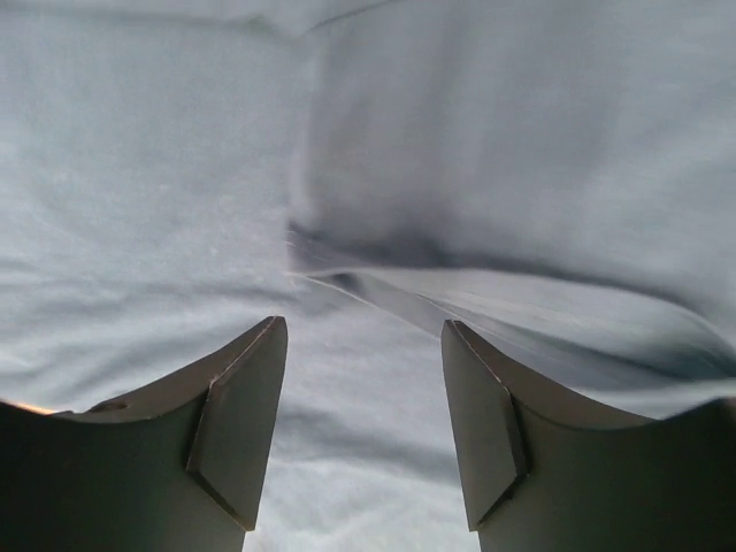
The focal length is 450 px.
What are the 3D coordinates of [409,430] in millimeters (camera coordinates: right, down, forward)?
(21, 81, 236)

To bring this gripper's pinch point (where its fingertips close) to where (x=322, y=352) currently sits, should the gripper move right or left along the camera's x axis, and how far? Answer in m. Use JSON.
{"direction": "left", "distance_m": 0.021}

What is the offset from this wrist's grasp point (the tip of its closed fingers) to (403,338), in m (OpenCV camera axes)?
(0.019, 0.012, 0.066)

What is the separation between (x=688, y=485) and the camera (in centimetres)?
4.0

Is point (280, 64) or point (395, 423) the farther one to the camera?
point (395, 423)

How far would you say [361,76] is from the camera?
17.2 cm

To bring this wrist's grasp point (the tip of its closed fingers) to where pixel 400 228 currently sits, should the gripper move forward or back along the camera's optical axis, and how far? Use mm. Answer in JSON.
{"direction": "forward", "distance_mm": 44}

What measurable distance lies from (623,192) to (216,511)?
0.563 ft

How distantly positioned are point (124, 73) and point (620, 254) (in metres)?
0.22

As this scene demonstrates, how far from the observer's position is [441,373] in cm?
21.9

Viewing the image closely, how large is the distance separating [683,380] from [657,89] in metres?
0.12

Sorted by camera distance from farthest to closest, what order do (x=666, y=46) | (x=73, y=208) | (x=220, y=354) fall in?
1. (x=73, y=208)
2. (x=666, y=46)
3. (x=220, y=354)

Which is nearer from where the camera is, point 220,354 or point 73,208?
point 220,354

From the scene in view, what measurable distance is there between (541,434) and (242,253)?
0.570 ft

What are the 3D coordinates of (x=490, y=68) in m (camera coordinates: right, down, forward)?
(0.044, -0.075, 0.163)

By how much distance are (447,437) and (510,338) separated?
2.61 inches

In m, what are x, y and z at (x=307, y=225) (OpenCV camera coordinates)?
(-0.028, -0.022, 0.200)

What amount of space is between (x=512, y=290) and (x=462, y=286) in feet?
0.07

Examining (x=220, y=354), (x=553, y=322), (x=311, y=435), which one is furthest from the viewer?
(x=311, y=435)

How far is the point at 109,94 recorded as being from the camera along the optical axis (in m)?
0.19

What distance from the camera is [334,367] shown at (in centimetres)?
22.9

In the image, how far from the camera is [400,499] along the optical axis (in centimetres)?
25.6

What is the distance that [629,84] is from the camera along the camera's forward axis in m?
0.16

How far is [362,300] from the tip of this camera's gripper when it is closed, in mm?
62

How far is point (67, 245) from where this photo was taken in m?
0.23

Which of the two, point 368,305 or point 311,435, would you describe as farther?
point 311,435

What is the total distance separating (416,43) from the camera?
0.16 m
